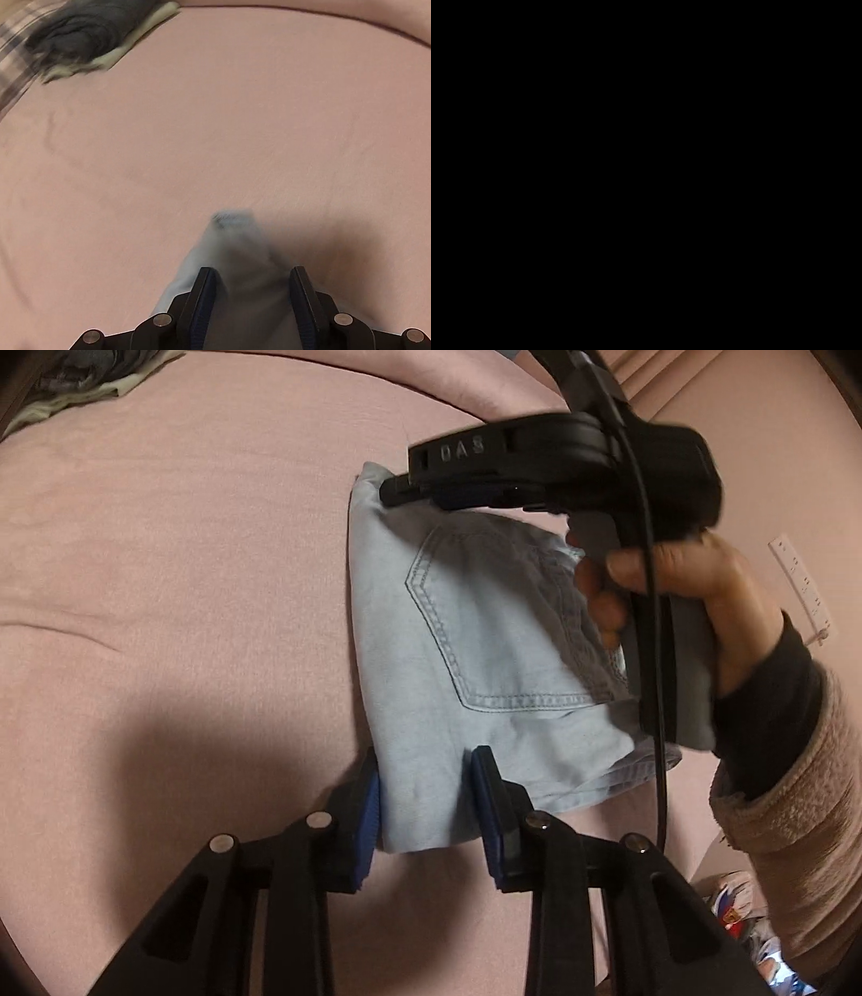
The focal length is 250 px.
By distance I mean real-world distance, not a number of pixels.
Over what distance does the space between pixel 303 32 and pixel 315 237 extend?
23.7 centimetres

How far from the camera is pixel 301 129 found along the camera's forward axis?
156mm

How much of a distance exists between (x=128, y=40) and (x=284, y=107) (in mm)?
272

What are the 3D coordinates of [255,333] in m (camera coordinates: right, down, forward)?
(0.017, 0.075, 0.099)

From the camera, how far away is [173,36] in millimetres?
298

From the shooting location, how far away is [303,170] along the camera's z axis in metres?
0.138

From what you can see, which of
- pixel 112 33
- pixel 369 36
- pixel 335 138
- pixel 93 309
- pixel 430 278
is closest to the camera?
pixel 430 278

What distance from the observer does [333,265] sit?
103 mm

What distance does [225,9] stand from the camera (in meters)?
0.323

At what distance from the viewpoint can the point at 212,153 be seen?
15.9 centimetres

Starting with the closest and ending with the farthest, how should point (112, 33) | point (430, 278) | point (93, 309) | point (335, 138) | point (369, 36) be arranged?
point (430, 278) < point (93, 309) < point (335, 138) < point (369, 36) < point (112, 33)

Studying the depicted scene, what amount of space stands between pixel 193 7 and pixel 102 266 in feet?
1.366

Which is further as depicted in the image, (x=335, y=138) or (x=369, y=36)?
(x=369, y=36)

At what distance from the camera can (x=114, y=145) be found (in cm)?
19.0

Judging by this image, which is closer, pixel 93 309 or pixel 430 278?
pixel 430 278

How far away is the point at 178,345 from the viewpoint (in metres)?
0.063

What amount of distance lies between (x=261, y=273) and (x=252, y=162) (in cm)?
6.7

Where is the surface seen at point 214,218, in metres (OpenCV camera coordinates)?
(-0.001, 0.023, 0.132)

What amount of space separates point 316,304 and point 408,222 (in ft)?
0.263

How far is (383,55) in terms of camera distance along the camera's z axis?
0.190m

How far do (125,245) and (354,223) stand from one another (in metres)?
0.129

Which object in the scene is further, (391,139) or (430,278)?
(391,139)

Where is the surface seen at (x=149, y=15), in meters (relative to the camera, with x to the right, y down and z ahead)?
(-0.114, -0.253, 0.321)
